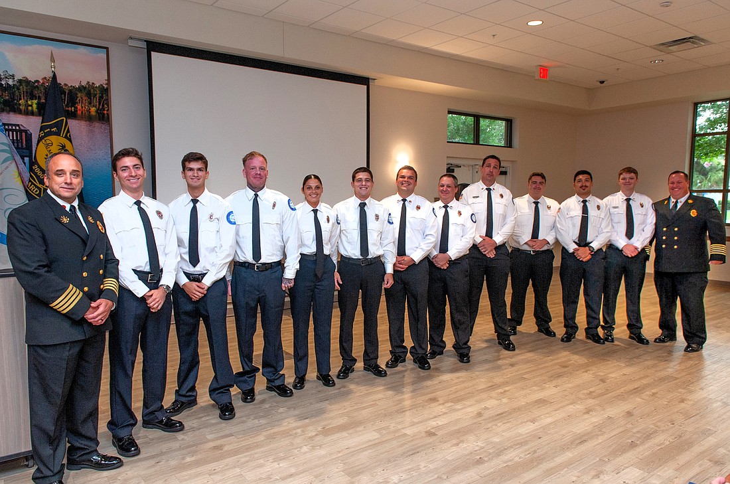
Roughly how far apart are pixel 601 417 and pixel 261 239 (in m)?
2.74

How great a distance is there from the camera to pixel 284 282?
3.87 m

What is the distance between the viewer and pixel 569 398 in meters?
3.87

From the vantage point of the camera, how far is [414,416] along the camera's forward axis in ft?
11.6

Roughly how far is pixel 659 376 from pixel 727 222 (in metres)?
7.12

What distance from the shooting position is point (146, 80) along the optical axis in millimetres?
6262

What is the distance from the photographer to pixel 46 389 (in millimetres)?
2580

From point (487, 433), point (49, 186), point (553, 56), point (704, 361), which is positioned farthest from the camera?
point (553, 56)

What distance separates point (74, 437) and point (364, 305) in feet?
7.54

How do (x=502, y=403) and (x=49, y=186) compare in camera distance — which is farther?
(x=502, y=403)

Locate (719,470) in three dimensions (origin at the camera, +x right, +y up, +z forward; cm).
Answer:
(200, -129, 282)

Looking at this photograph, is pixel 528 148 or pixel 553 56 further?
pixel 528 148

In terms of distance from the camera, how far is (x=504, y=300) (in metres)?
5.29

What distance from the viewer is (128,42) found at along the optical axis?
19.7 ft

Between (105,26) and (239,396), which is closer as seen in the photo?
(239,396)

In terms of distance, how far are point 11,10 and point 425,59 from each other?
18.0ft

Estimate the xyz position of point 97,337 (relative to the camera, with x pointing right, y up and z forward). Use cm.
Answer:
(-148, -53, 277)

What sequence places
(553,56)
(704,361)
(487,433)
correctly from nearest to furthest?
(487,433) < (704,361) < (553,56)

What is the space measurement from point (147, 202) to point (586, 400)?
3.47 m

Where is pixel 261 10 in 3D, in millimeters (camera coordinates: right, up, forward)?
(-1276, 2845, 6141)

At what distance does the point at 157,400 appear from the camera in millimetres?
3322

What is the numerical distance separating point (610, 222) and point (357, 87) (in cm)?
425

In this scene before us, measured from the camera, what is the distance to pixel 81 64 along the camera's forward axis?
5828 mm
